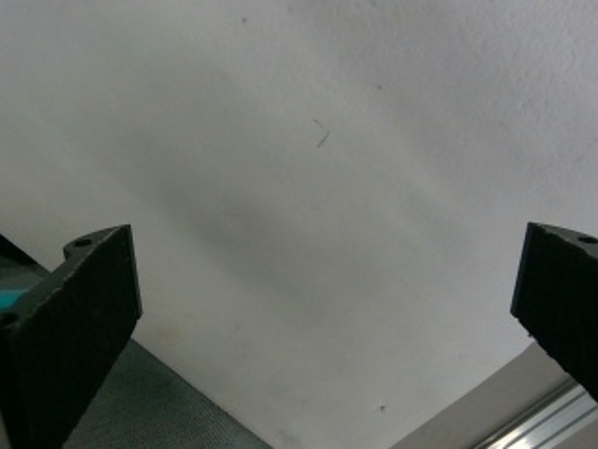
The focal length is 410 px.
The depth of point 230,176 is 13.4 centimetres.
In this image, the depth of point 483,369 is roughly 15.8 centimetres.
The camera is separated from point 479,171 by 13.6 centimetres.
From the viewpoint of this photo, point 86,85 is 12.3 centimetres away.
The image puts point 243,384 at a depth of 15.7 centimetres.
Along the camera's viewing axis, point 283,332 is 15.1 centimetres out.
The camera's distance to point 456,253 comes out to 14.4 centimetres.
